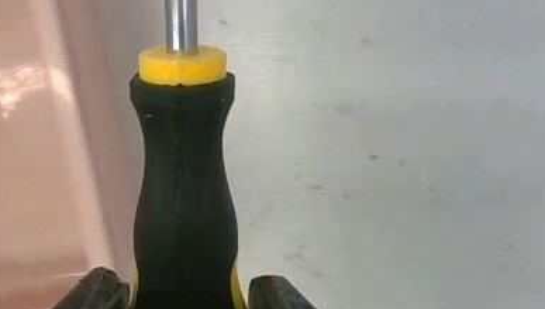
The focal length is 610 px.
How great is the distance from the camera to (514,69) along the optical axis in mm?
401

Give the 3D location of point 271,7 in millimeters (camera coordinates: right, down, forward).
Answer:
(-2, -93, 402)

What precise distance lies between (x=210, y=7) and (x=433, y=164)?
0.577ft

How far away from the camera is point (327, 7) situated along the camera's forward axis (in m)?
0.401

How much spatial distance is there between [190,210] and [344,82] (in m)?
0.300

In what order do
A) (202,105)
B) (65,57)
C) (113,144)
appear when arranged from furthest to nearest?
(113,144) > (65,57) > (202,105)

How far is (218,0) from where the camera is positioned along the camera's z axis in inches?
15.84

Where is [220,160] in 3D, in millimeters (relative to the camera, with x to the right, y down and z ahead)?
(-11, 1, 121)

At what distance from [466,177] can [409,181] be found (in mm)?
36

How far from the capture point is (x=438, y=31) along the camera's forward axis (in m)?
0.400

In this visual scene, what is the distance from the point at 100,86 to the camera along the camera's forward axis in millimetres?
369

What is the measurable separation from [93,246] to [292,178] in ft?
0.556

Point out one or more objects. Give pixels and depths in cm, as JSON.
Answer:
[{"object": "screwdriver", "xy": [180, 229], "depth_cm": 11.7}]

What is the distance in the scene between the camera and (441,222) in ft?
1.356

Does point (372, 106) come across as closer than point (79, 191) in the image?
No

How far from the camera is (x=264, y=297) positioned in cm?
11.7

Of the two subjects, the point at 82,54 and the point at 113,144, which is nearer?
the point at 82,54

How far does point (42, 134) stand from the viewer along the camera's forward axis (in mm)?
412
